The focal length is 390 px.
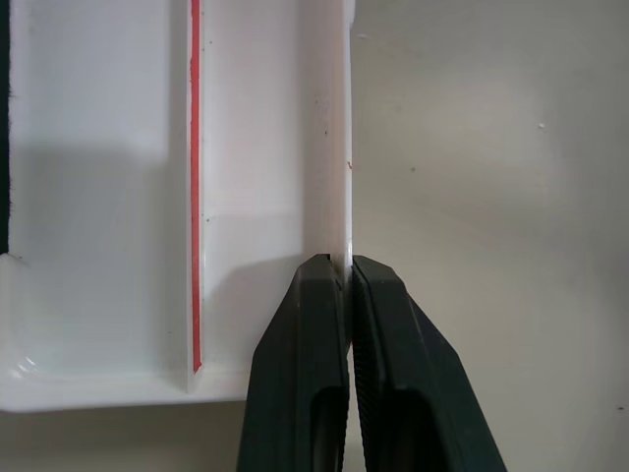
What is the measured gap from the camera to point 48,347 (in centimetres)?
10.0

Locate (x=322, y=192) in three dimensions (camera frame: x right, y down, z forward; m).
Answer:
(0.002, -0.013, 0.109)

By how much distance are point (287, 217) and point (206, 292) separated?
30 millimetres

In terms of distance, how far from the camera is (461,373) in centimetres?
6.4

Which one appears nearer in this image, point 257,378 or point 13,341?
point 257,378

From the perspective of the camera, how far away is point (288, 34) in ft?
0.375

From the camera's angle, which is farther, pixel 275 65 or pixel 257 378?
pixel 275 65

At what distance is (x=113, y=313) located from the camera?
0.333 feet

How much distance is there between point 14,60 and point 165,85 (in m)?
0.039

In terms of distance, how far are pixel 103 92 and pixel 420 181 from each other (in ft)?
0.301

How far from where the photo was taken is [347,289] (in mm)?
87

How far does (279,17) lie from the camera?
114mm

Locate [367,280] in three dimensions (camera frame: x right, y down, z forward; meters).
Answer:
(0.011, 0.009, 0.079)

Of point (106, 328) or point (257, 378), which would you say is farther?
point (106, 328)

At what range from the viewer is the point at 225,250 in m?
0.106

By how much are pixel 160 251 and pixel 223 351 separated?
0.103 feet

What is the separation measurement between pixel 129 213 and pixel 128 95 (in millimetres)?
33

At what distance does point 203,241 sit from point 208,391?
38 millimetres

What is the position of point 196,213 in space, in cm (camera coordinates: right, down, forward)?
(-3.2, -0.6, 10.4)

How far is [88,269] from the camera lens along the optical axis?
0.102 metres

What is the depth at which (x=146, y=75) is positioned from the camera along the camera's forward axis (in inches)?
4.20
